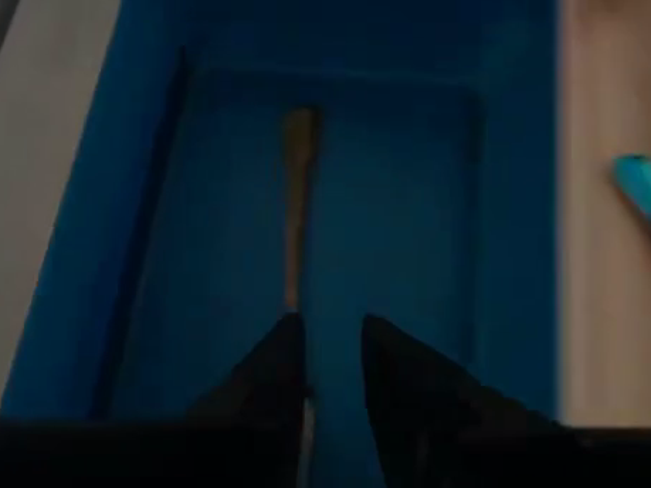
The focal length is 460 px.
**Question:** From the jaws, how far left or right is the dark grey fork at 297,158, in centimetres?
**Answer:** 1.3 cm to the left.

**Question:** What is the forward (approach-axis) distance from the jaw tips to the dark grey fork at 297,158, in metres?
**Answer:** Around 0.144 m.

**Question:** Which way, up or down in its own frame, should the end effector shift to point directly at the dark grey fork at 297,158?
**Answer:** Up.

